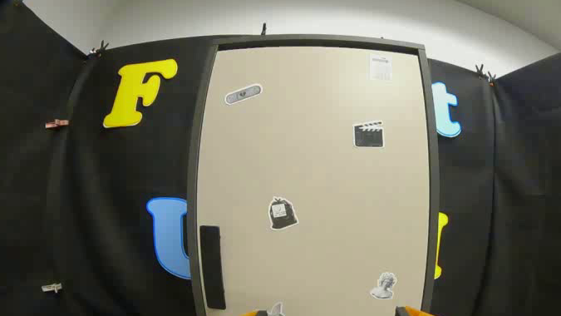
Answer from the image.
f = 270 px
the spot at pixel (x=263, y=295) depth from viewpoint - 32.2 centimetres
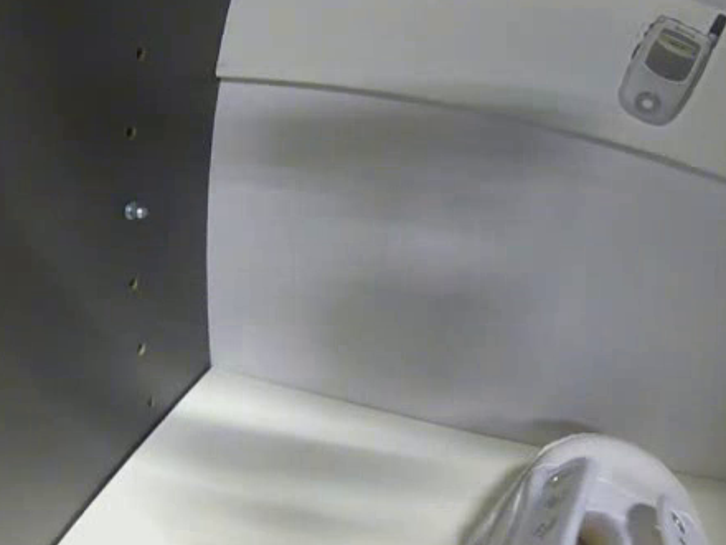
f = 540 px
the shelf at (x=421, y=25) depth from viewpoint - 18.2 centimetres
